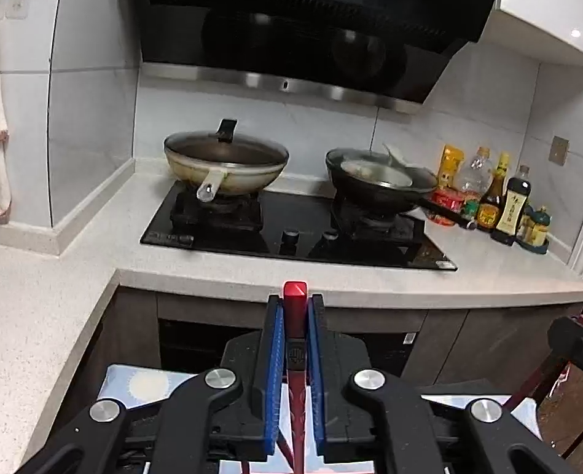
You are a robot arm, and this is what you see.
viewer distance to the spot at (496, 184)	114 centimetres
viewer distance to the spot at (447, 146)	124 centimetres
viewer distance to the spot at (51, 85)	53 centimetres
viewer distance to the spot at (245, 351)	10 centimetres
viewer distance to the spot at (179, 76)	102 centimetres
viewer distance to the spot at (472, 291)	81 centimetres
